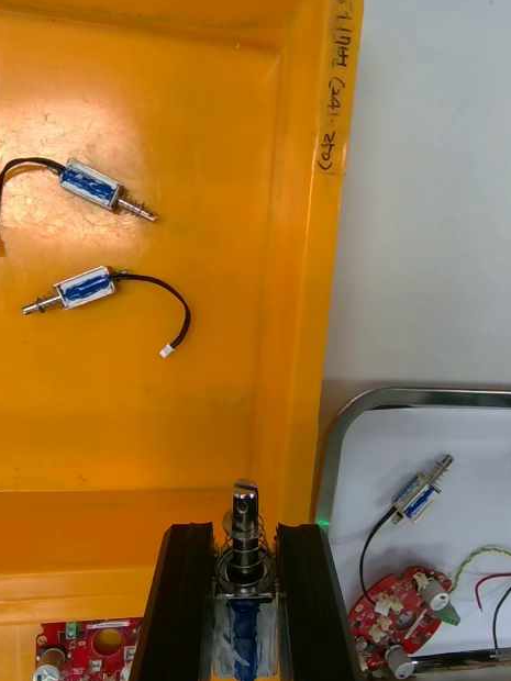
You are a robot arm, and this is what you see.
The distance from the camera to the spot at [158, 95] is 232 mm.
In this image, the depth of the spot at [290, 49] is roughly 220 mm.
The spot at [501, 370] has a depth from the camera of 308 mm.
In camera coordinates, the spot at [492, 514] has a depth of 331 mm.
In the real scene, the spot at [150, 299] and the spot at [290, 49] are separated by 154 mm, point to point.
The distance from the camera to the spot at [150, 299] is 254 mm.
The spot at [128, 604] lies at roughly 222 mm from the camera.
